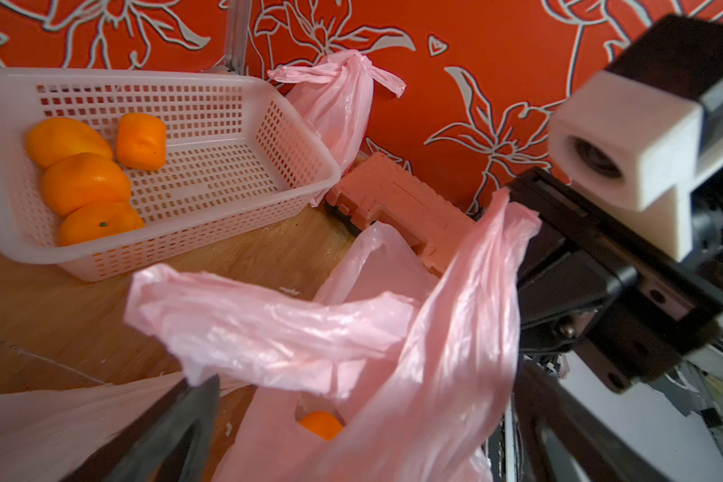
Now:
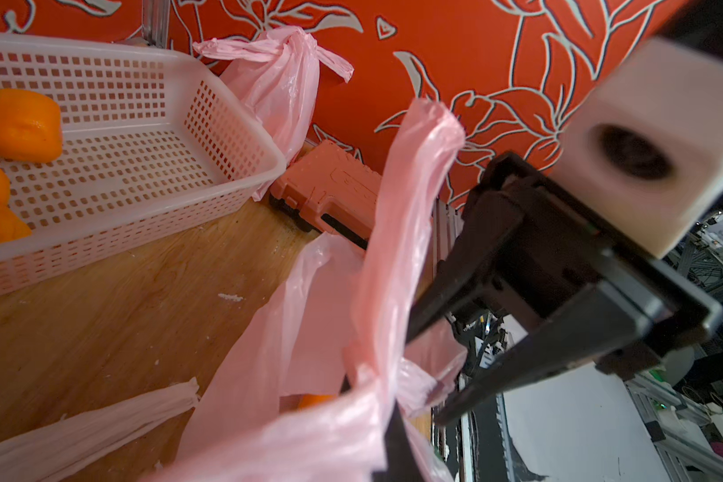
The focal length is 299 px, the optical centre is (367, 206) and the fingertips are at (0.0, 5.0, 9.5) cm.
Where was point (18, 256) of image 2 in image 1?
[138, 242]
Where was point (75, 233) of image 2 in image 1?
[174, 227]
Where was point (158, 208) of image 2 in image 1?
[235, 210]
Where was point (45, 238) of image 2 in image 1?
[154, 230]
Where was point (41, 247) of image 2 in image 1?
[152, 236]
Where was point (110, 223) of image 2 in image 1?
[199, 220]
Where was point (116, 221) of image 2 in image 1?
[203, 219]
